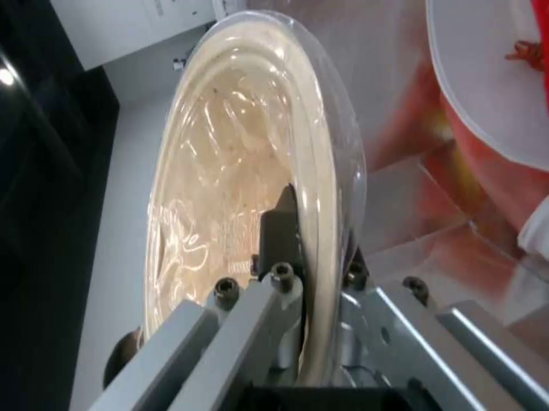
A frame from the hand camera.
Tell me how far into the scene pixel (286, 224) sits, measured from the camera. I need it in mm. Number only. 112
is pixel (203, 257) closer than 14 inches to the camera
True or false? True
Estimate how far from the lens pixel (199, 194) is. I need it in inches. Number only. 7.3
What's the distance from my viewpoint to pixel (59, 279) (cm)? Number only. 281.7
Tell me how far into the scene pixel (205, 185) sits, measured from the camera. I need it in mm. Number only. 184
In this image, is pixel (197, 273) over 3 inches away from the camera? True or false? True
